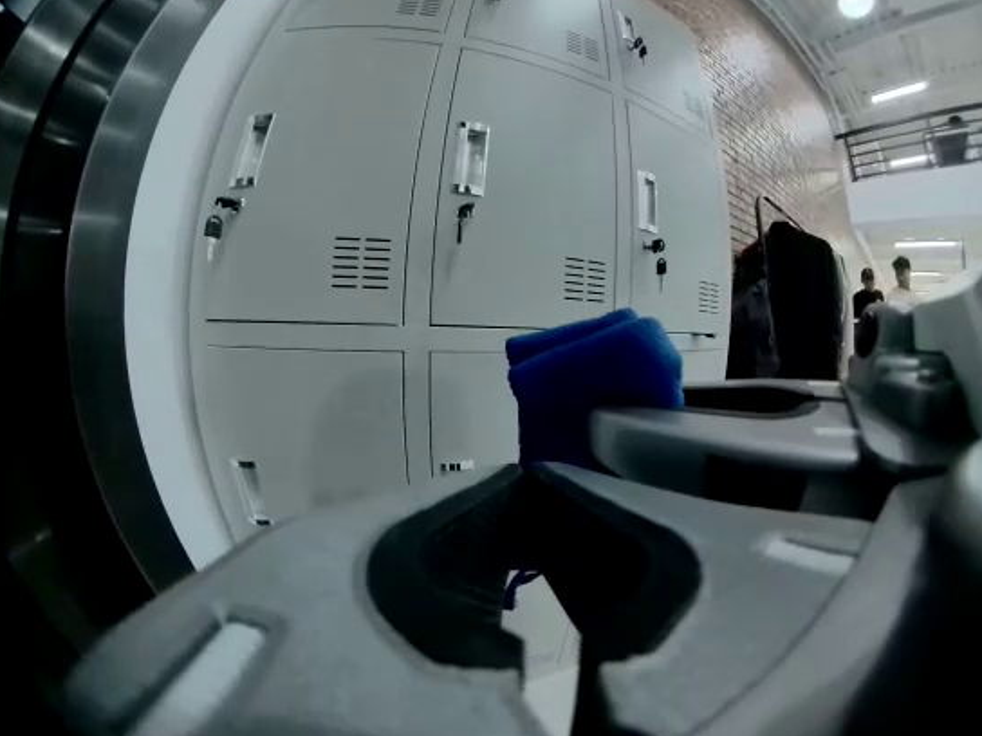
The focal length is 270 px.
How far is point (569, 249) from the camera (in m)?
0.37
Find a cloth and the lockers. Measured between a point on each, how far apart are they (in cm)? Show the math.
Cloth: pixel (589, 385), depth ~ 11.3 cm
Lockers: pixel (488, 184), depth ~ 32.3 cm
Offset across the image ~ 23.0 cm
Depth offset = 32.3 - 11.3 = 21.0 cm
Straight-line distance = sqrt(offset across the image**2 + depth offset**2) = sqrt(23.0**2 + 21.0**2) = 31.1 cm
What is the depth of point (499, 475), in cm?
9.4
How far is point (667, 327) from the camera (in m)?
0.44
